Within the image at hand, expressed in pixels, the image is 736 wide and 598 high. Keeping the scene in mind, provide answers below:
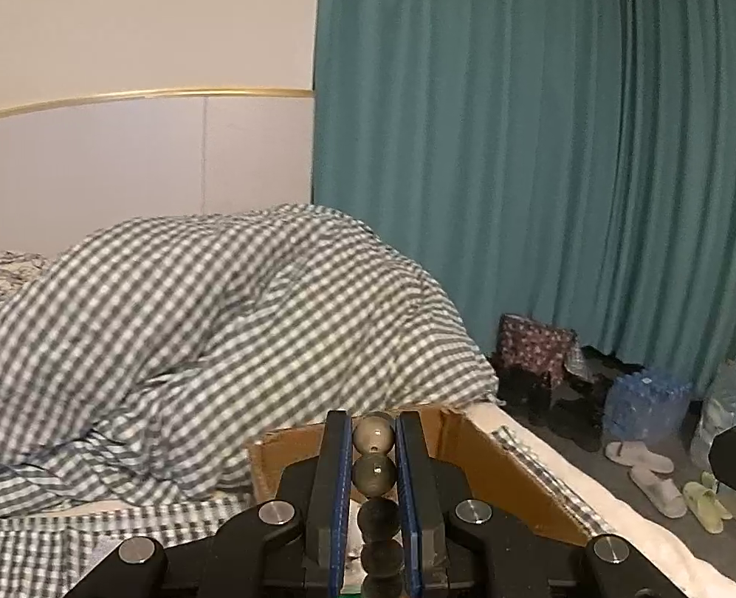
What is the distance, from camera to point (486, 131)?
64.39 inches

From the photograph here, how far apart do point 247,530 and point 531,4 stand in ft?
6.645

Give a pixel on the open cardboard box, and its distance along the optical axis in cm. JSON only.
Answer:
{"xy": [528, 491], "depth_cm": 37.3}

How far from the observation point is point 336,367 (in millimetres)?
570

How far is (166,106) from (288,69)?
0.377m

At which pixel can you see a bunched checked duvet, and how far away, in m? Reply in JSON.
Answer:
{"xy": [166, 321], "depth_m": 0.495}

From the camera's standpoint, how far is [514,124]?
65.84 inches

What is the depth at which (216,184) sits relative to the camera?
1.259 m

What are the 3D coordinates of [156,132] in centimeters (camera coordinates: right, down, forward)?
(-60.2, -47.6, 113.6)

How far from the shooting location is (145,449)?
1.567ft

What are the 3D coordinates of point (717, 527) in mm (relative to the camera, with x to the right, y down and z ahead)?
(1143, 736, 1012)

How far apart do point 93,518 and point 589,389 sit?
1.976 m

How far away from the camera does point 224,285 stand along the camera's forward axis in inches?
21.75

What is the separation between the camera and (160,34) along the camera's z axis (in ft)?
3.415

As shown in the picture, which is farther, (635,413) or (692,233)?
(692,233)

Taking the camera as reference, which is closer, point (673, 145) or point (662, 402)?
point (662, 402)

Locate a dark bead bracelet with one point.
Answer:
(378, 535)

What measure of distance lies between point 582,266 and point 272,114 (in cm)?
160.8

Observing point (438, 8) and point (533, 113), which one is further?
point (533, 113)

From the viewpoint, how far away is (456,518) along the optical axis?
7.8 centimetres
